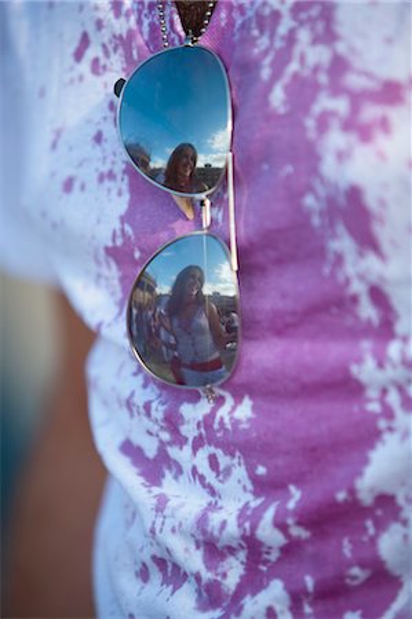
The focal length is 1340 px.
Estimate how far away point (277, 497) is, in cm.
48.6
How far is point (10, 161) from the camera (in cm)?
68.6
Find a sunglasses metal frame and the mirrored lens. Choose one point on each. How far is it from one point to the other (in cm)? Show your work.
Sunglasses metal frame: pixel (203, 204), depth ≈ 49.4 cm
Mirrored lens: pixel (186, 312), depth ≈ 49.5 cm
Gap in the image plane ≈ 4.1 cm
Depth gap = 49.5 − 49.4 = 0.1 cm
Straight-line distance = √(gap in the image plane² + depth gap²) = √(4.1² + 0.1²) = 4.1 cm
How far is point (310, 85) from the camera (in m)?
0.461
